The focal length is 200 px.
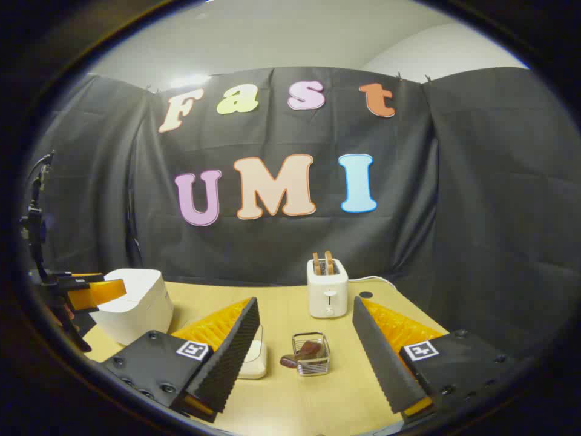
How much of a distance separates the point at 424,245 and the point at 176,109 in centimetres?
172.1

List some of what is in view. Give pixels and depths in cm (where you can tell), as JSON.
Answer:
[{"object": "wire chopstick holder", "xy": [311, 355]}, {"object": "rice dish", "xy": [256, 360], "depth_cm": 27.7}, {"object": "toaster", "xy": [327, 290], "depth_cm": 53.1}, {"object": "rice cooker", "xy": [132, 305]}]

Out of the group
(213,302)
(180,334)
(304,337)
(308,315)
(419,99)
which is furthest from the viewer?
(419,99)

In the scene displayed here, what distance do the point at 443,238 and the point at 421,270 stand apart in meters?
0.24

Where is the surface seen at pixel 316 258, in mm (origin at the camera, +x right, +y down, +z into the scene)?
(88, 157, 639)

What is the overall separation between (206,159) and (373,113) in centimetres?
91.6

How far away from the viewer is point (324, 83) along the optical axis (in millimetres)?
836

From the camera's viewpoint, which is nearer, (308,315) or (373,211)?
(308,315)

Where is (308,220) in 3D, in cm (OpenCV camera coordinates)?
(8.1, 1.1, 88.4)

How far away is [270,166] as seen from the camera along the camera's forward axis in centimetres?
87.2

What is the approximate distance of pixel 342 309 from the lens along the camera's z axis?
546mm

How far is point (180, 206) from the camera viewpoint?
2.991 ft

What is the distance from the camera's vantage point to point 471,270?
58.6 centimetres

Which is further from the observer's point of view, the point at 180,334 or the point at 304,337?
the point at 304,337

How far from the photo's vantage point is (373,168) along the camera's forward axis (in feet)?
2.79

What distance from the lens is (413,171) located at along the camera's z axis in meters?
0.81

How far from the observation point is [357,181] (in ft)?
2.81

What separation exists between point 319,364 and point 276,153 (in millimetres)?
907
